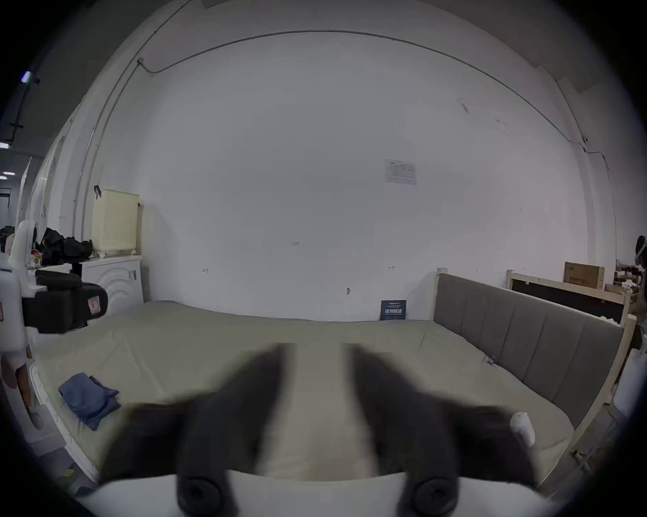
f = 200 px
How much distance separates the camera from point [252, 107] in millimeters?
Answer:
~1100 mm
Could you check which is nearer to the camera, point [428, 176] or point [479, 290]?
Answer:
point [479, 290]
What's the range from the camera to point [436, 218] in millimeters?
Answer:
~1173 mm
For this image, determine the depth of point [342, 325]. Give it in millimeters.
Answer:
~1074 mm
